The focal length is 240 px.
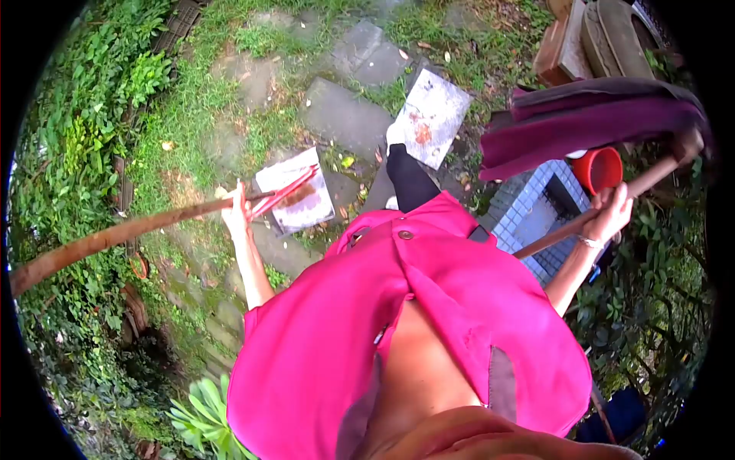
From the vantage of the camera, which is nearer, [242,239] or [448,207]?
[242,239]

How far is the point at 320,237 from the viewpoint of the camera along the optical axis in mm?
1414

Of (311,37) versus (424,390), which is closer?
(424,390)

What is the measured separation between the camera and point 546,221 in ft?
3.91

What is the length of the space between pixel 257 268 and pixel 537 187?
1211 millimetres

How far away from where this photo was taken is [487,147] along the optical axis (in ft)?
0.90

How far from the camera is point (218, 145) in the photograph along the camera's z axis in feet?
4.26

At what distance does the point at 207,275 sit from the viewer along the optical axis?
1.73 m

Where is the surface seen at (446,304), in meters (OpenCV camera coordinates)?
(0.066, 0.061, 0.178)

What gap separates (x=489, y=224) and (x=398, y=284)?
1.05m

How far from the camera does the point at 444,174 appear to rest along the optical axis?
1244 mm

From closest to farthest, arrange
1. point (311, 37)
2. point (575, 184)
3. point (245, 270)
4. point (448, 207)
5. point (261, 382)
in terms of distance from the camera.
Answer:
point (261, 382), point (245, 270), point (448, 207), point (575, 184), point (311, 37)

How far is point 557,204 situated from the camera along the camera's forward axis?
118.1 cm

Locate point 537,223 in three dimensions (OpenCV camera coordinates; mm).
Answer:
(1103, -43, 1217)

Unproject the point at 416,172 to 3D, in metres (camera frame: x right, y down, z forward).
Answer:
(0.146, -0.167, 0.659)

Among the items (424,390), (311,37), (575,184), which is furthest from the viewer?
(311,37)

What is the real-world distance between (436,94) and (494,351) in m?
1.28

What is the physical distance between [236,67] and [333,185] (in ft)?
3.65

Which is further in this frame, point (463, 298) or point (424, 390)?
point (463, 298)

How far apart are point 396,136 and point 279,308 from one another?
109.7 cm

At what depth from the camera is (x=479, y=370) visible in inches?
5.09

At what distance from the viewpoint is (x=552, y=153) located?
6.97 inches

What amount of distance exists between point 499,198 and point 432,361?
3.961 feet
